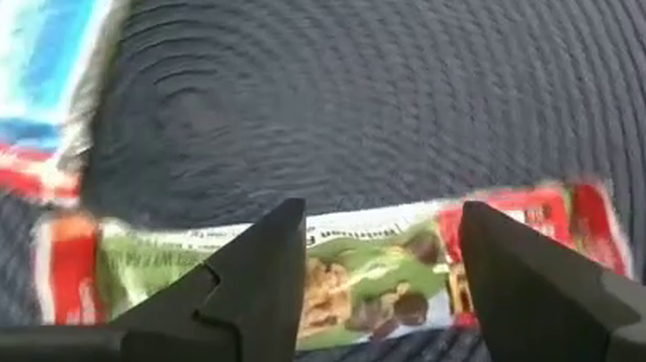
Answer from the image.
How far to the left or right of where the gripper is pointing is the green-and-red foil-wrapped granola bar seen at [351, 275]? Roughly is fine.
Left: 8mm.
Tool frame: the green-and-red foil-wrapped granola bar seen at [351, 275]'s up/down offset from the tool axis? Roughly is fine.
Down: 13mm.
